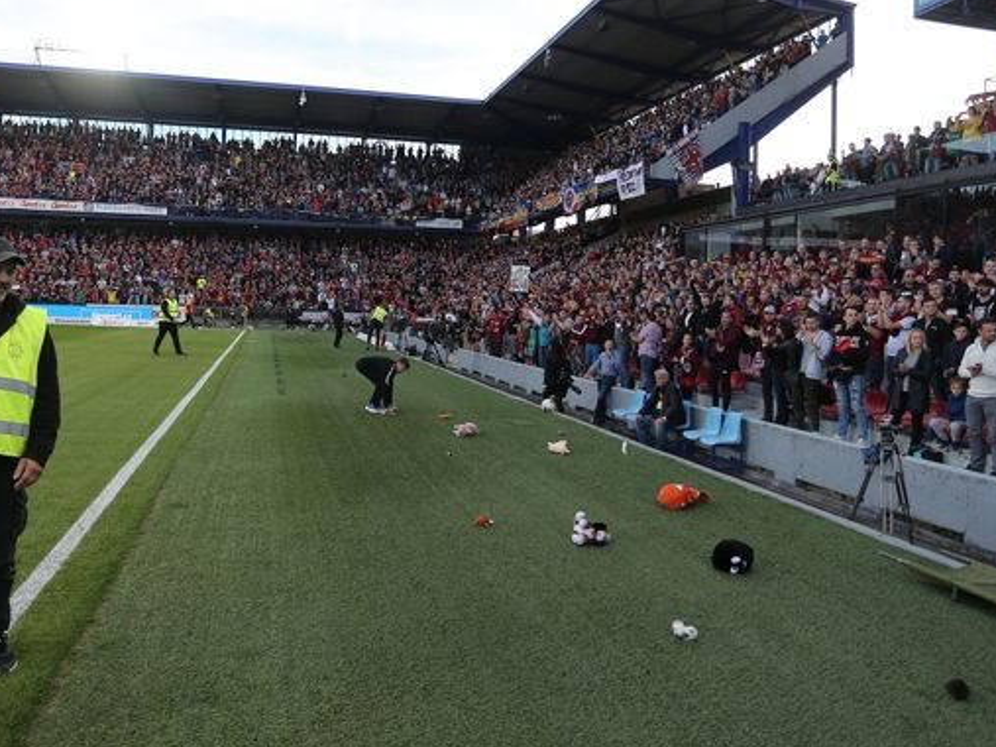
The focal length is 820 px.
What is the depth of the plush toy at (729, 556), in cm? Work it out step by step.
Edges: (710, 557), (754, 557)
Actual size ≈ 31.6 cm
Apparent size = 754 − 710 = 44 px
Distance = focal length × actual size ÷ apparent size = 820 × 31.6 ÷ 44 = 588.9 cm
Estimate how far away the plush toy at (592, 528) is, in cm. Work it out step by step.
Edges: (570, 535), (610, 535)
Actual size ≈ 31.4 cm
Apparent size = 610 − 570 = 40 px
Distance = focal length × actual size ÷ apparent size = 820 × 31.4 ÷ 40 = 643.7 cm
